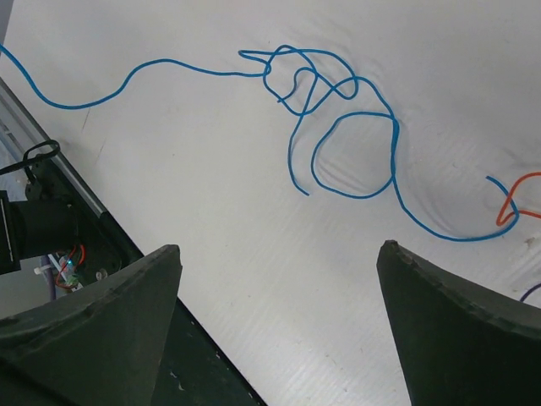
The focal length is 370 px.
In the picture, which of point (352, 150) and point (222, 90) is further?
point (222, 90)

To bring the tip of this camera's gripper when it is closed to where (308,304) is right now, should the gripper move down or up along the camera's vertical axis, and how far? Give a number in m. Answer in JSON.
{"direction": "down", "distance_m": 0.058}

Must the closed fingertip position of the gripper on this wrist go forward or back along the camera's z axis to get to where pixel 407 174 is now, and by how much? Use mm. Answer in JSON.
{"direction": "forward", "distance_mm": 82}

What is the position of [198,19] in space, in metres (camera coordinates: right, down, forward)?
(-0.061, -0.156, 0.312)

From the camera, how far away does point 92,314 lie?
0.268 ft

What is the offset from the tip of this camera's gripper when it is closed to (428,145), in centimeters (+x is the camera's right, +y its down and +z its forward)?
(9.4, -5.5, 7.3)

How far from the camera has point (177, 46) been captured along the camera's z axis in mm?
327

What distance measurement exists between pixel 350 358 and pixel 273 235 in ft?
0.350

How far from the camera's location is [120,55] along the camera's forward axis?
0.370 m

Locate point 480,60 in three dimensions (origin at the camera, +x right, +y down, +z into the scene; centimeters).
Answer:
(12.0, -8.1, 20.4)

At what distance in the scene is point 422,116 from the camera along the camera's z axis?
0.223m

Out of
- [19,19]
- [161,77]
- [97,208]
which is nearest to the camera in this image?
[161,77]

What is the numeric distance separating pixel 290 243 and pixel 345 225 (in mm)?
47

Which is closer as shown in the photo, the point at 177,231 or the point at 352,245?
the point at 352,245

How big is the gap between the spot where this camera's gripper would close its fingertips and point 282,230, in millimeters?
135

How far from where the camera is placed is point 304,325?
0.919 feet

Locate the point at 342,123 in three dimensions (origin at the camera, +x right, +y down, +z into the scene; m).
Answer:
(0.050, -0.055, 0.251)

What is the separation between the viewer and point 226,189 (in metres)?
0.311

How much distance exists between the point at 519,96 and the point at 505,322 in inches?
7.00

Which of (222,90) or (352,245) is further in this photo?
(222,90)

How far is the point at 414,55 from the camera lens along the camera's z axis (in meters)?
0.222

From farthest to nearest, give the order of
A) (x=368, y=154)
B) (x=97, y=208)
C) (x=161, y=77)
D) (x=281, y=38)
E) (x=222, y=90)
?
(x=97, y=208)
(x=161, y=77)
(x=222, y=90)
(x=281, y=38)
(x=368, y=154)

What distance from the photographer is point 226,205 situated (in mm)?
312

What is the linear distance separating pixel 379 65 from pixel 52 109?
39.2 cm

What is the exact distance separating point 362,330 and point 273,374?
0.092 m

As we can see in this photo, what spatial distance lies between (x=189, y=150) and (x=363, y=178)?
16.1 cm

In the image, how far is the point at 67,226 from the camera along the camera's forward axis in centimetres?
41.2
